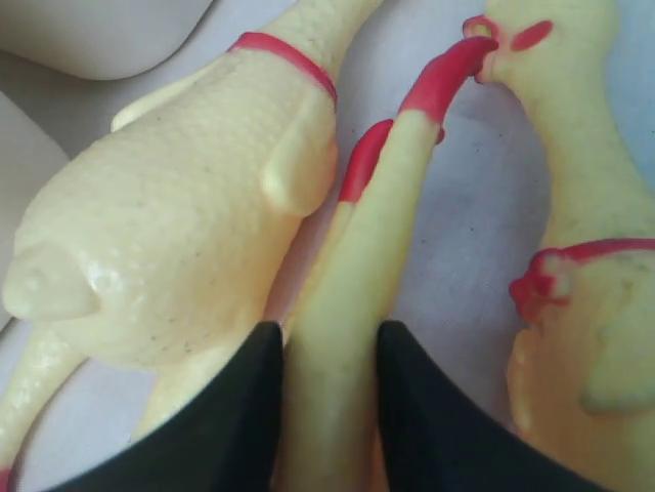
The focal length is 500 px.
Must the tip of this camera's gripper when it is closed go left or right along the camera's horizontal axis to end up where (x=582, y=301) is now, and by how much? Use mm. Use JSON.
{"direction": "right", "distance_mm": 59}

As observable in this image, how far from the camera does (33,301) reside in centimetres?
13.3

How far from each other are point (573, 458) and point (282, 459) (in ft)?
0.226

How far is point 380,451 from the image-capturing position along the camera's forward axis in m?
0.103

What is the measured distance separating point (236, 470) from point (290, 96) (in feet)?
0.426

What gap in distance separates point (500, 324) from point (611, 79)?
4.58 inches

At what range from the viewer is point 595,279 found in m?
0.121

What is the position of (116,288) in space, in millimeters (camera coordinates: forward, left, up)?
(136, 56, -18)

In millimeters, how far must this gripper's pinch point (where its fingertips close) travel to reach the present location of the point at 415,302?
78

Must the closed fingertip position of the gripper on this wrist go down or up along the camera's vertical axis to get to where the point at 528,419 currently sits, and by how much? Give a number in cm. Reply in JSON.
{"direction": "down", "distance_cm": 2.2}

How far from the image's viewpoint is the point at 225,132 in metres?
0.159

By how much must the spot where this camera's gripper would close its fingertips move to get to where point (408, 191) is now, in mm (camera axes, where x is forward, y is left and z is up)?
(5, -19, 40)

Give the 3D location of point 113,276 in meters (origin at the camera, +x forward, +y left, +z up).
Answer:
(0.135, 0.057, -0.014)

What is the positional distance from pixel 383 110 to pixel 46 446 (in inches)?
7.56

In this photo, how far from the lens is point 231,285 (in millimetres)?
153

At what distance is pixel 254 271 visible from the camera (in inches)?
6.29

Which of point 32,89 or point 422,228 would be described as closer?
point 422,228

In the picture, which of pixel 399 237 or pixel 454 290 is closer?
pixel 399 237

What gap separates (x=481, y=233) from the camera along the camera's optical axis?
0.648 ft

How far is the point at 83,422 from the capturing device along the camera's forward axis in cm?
19.4

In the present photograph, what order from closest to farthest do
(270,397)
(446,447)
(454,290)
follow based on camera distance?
(446,447) → (270,397) → (454,290)

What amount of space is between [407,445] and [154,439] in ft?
0.131

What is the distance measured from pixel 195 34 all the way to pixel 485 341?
0.203 metres

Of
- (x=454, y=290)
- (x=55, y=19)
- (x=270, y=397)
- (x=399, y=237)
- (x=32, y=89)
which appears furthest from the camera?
(x=32, y=89)

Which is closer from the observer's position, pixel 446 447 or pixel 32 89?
pixel 446 447

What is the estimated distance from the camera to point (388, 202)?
12.1 cm

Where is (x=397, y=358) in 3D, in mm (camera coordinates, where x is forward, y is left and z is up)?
(97, -14, -26)
